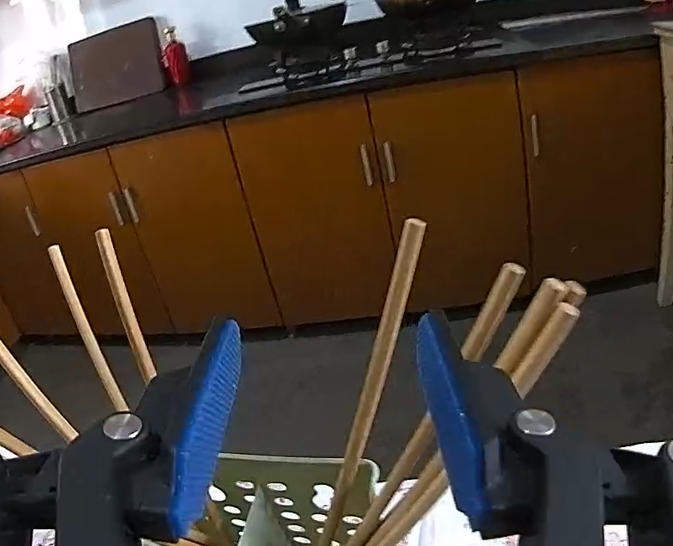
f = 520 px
The 3D distance between pixel (220, 530) and pixel (259, 262) comes to 124cm.
Straight-line distance, pixel (394, 418) to pixel (152, 158): 94cm.
Pixel (330, 146) sits 127cm from the camera.
The camera's distance to pixel (394, 418) is greater than its distance to pixel (220, 530) by 98cm.
Pixel (627, 121) has a depth from the camera of 113cm.
